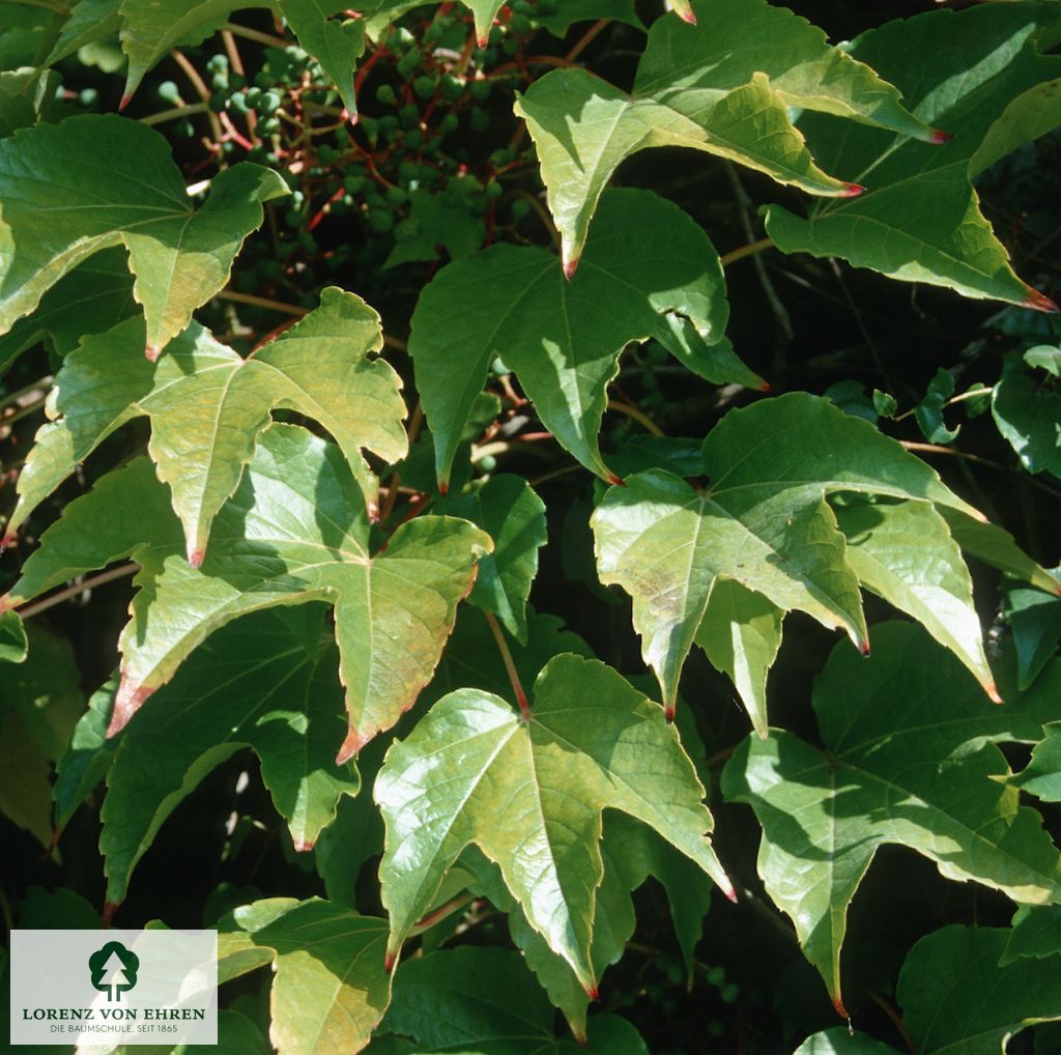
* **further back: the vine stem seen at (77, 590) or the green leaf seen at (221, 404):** vine stem
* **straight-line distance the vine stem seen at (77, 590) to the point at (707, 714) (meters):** 0.27
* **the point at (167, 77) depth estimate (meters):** 0.80
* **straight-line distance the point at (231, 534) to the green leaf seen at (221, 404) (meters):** 0.05
